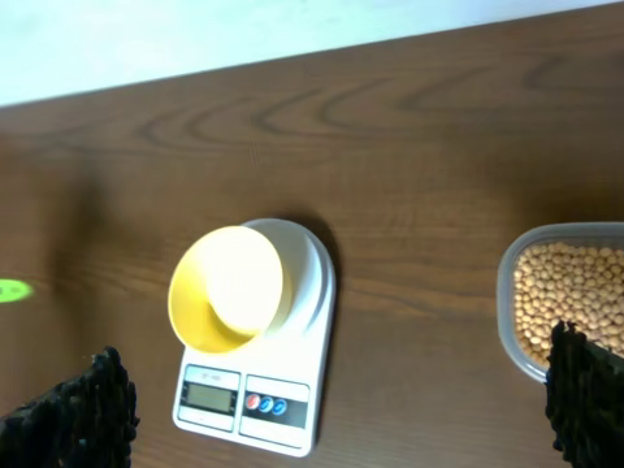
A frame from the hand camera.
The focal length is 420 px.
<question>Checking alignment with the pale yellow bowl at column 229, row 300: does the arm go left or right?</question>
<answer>Left</answer>
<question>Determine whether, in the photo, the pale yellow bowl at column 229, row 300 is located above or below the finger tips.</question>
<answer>Above</answer>
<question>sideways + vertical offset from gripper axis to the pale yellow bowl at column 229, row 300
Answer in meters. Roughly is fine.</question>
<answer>0.10 meters left, 0.17 meters down</answer>
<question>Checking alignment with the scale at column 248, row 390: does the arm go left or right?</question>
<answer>Left</answer>
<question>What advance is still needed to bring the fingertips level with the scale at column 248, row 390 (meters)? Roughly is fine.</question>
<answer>0.23 meters</answer>
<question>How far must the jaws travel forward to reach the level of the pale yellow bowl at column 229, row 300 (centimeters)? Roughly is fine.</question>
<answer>28 centimeters</answer>
